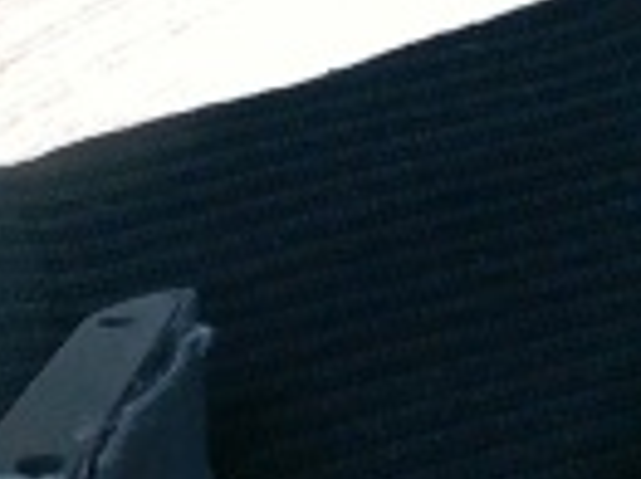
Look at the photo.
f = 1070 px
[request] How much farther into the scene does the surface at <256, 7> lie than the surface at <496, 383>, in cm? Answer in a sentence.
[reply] Depth difference is 2.9 centimeters.
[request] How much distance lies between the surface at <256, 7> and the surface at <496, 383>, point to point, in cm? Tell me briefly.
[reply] About 6.0 centimeters apart.
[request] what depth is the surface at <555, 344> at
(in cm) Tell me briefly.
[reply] Roughly 11.3 centimeters from the viewpoint.
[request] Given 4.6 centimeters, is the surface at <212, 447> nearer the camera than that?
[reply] No.
